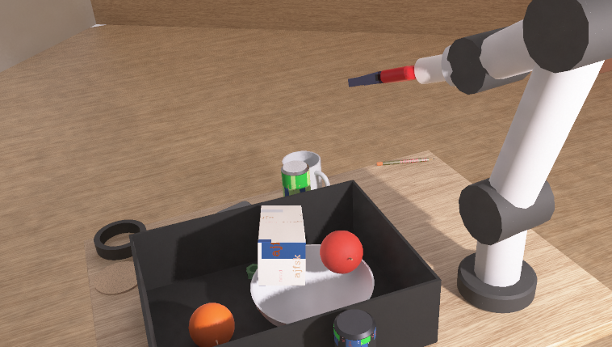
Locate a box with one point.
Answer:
[281, 246]

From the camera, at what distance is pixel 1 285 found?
2.128m

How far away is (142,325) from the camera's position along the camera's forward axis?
3.142 feet

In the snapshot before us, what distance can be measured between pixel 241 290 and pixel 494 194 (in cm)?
44.3

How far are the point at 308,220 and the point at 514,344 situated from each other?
39.8 cm

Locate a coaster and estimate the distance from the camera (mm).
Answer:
[116, 279], 1056 mm

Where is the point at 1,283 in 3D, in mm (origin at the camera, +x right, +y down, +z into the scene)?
(-1101, 396, 2139)

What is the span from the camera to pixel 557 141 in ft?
2.511

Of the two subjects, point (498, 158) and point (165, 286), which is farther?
point (165, 286)

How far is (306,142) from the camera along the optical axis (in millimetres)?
2944

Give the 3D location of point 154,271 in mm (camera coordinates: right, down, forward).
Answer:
(-258, 167, 1014)

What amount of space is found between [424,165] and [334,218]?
1.119 feet

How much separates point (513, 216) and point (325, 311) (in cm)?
32.3

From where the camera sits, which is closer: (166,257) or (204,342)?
(204,342)

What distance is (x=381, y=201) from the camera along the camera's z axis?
4.023 ft

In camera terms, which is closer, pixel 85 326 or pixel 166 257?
pixel 166 257

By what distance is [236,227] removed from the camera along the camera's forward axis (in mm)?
1031

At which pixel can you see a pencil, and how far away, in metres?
[404, 161], 1.351 metres

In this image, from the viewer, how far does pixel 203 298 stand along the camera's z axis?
100.1 cm

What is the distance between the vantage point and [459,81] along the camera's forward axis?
3.256 ft
